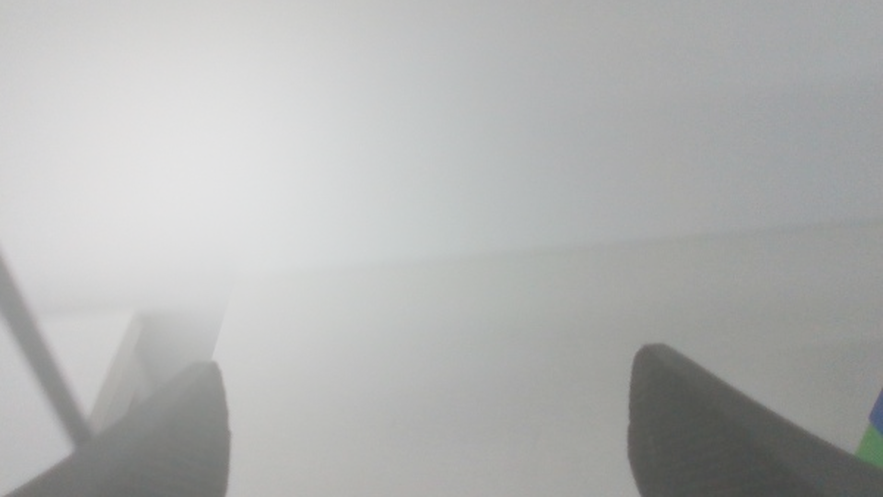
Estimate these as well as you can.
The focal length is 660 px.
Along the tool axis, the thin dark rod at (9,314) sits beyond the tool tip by 0.252 m.
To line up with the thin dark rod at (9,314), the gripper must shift left.
